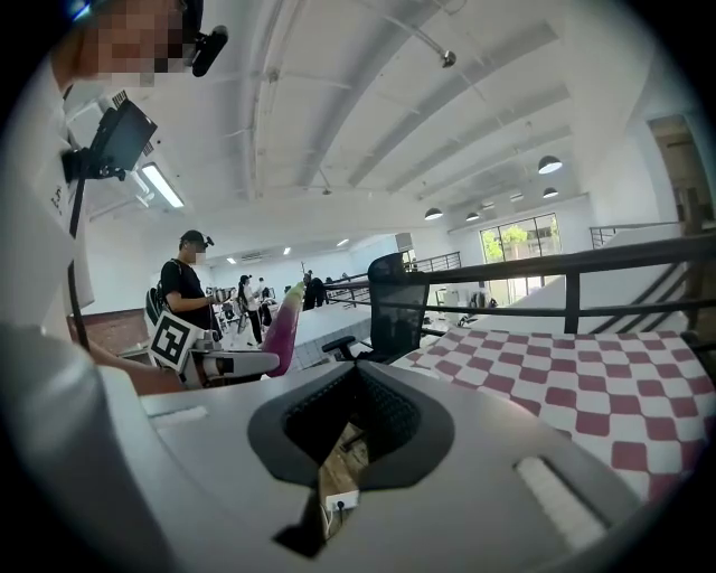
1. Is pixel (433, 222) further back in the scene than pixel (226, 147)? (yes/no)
Yes
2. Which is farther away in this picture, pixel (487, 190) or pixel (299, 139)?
pixel (487, 190)
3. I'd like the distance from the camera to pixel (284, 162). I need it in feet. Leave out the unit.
9.4
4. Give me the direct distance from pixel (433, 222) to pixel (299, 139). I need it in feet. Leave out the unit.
16.7
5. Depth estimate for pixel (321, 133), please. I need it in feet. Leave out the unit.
8.0
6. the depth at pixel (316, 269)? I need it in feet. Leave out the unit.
17.6
